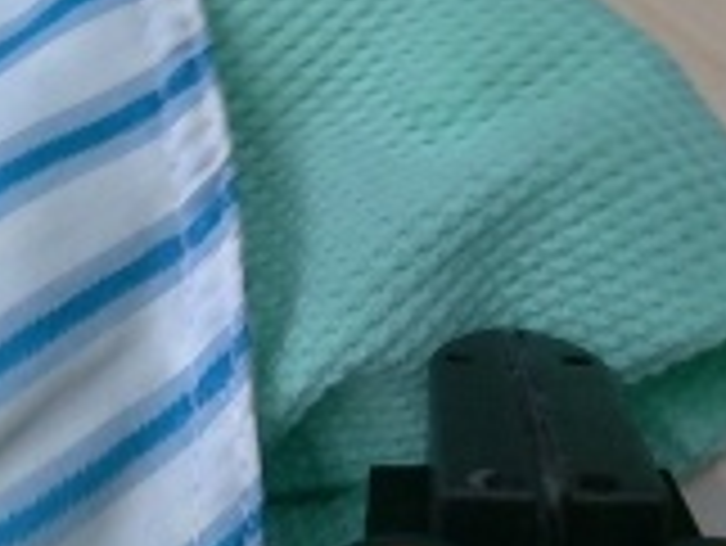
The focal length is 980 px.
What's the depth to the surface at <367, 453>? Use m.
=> 0.098 m
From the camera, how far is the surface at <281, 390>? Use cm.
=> 9.7 cm
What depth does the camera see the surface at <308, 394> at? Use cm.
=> 9.6 cm
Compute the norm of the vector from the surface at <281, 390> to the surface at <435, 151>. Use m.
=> 0.032 m
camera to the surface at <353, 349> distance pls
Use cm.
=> 9.6 cm
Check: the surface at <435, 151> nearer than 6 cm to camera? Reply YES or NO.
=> NO
